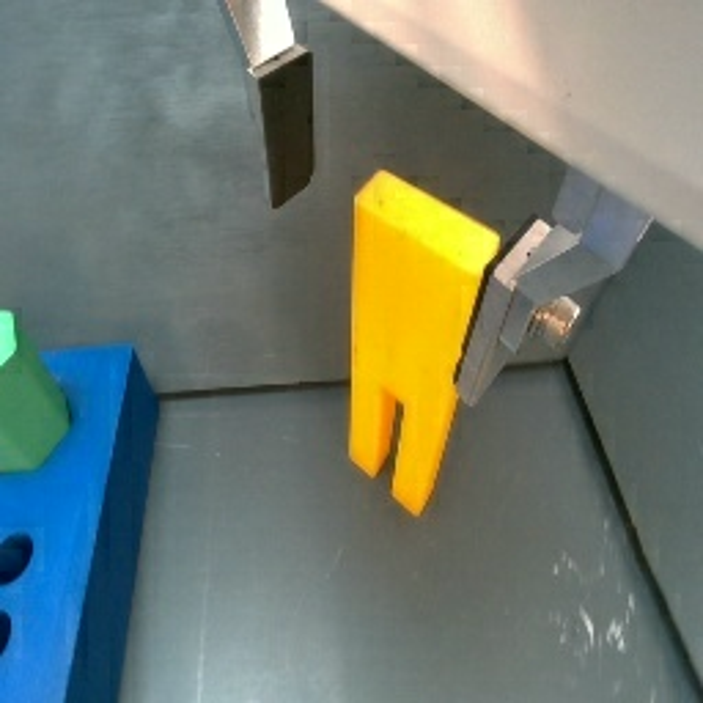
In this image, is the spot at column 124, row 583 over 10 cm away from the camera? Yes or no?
yes

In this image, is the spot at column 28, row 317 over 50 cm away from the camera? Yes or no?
no

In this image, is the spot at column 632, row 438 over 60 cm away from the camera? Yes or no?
no

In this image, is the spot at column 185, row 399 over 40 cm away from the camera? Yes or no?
no

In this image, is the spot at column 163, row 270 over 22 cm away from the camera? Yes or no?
yes

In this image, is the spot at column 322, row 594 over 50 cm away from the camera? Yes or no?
no

